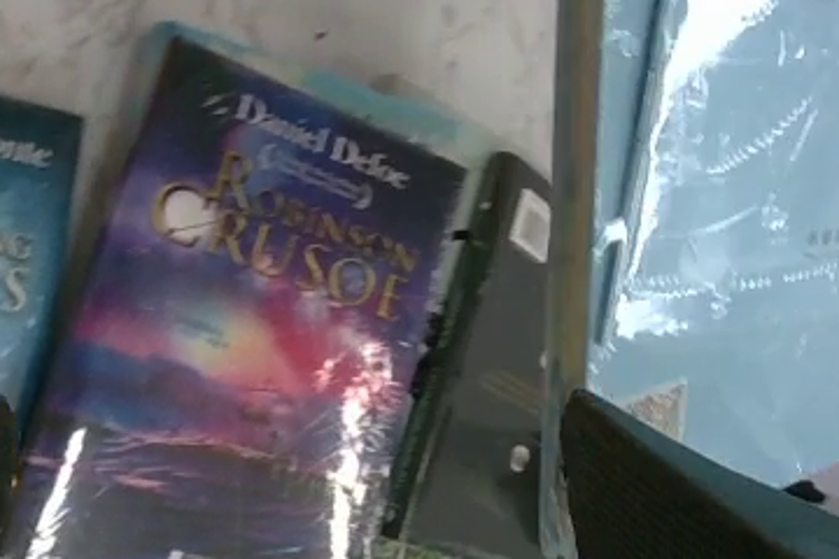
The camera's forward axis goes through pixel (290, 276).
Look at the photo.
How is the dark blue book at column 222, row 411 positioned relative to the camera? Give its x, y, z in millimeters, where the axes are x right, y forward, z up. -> (-28, 378, -56)
